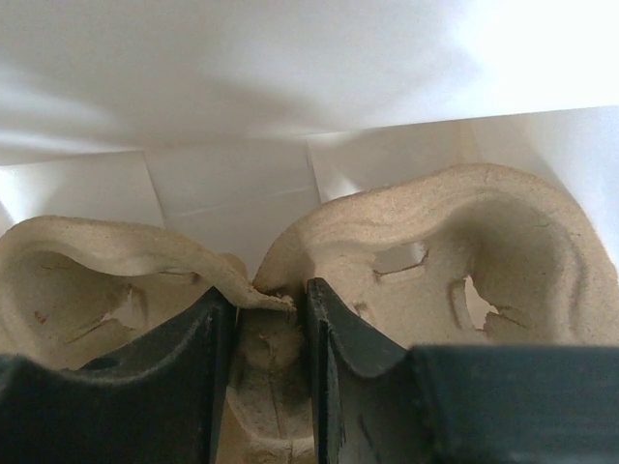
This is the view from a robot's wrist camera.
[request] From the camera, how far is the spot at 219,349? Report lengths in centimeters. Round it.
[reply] Approximately 11 cm
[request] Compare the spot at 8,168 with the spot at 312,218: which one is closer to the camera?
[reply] The spot at 312,218
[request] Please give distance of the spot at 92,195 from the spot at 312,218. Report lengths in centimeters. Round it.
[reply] Approximately 11 cm
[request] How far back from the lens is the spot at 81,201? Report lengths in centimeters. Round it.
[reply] Approximately 18 cm
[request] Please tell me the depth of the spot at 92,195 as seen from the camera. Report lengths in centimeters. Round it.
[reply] Approximately 18 cm
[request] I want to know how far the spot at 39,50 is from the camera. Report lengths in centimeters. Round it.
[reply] Approximately 14 cm
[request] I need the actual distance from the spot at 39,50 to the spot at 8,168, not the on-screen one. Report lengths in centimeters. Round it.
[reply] Approximately 6 cm
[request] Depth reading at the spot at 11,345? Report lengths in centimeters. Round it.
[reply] Approximately 14 cm
